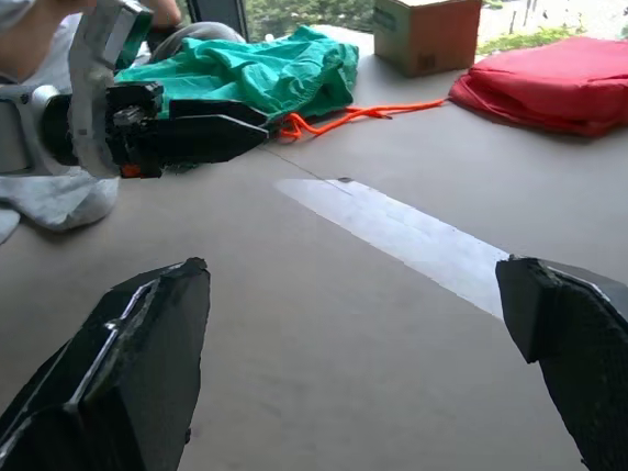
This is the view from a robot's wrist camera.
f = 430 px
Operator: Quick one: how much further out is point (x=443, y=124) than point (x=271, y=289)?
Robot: 175 millimetres.
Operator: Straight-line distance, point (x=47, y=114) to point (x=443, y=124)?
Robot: 361 millimetres.
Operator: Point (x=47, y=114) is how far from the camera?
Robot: 284 millimetres.
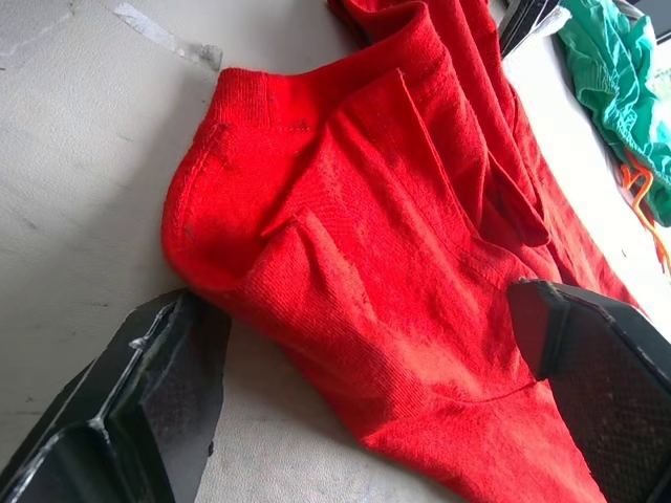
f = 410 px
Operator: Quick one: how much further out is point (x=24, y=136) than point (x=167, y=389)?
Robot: 21 millimetres.
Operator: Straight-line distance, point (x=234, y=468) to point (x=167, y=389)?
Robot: 37 millimetres.
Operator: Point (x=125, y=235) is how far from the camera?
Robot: 90 millimetres.
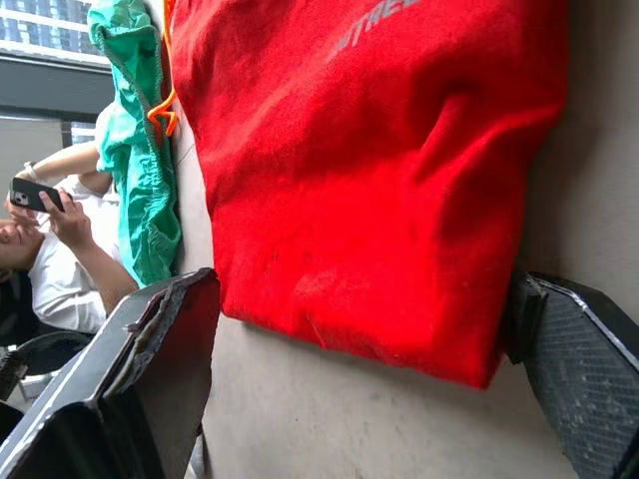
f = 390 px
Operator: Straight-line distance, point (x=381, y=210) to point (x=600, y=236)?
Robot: 50 millimetres.
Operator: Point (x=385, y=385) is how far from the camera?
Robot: 121 millimetres.
